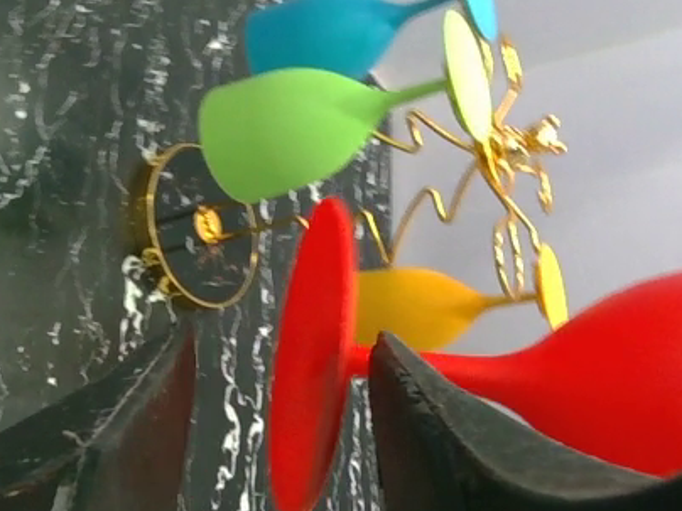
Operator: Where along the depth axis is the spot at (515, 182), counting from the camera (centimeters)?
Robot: ~104 centimeters.
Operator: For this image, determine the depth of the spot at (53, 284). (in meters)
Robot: ~0.47 meters.
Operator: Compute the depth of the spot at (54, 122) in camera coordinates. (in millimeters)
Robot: ~494 millimeters.
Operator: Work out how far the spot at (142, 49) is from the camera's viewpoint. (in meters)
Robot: ~0.60 meters.
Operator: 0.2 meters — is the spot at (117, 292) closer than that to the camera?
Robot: No.
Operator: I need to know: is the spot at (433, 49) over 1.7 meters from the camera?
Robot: No.
